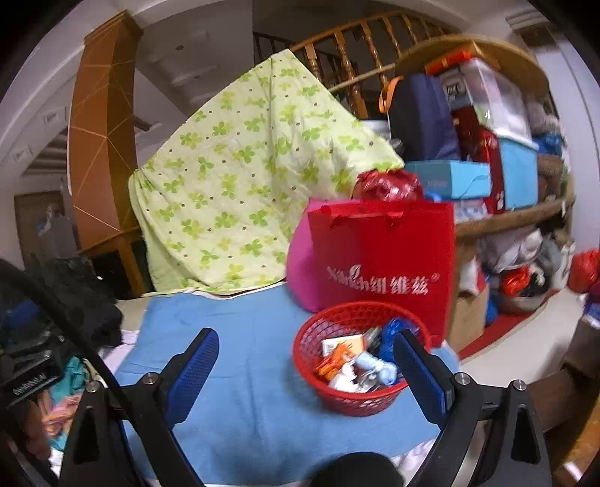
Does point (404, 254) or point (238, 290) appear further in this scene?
point (238, 290)

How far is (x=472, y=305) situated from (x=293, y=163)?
3.319ft

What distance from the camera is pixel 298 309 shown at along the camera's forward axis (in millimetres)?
776

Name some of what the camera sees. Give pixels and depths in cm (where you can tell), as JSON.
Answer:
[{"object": "red mesh basket", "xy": [338, 393]}, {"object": "red paper bag", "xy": [386, 255], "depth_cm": 42.8}, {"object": "blue crumpled bag", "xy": [390, 330], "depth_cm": 39.5}, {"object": "green floral quilt", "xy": [240, 180], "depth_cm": 117.4}, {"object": "orange box", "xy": [348, 340], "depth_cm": 41.0}, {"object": "blue cloth", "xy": [240, 337], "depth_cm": 66.8}]

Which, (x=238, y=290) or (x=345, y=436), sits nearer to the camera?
(x=345, y=436)

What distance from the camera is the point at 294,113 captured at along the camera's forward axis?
0.95m

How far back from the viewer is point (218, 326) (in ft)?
2.50

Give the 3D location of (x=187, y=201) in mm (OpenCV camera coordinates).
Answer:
(-652, -351, 1146)

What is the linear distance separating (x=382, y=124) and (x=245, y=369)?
1522 mm

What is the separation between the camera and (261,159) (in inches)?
45.71

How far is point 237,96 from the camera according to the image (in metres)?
1.07

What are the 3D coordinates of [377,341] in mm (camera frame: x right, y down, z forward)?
(141, 147, 408)

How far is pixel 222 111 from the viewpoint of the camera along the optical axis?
1.08m

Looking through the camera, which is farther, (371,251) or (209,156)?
(209,156)

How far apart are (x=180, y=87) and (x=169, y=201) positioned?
2.83 m

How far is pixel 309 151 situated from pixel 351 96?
2.656 feet

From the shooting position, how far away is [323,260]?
575 millimetres

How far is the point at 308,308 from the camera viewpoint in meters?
0.73
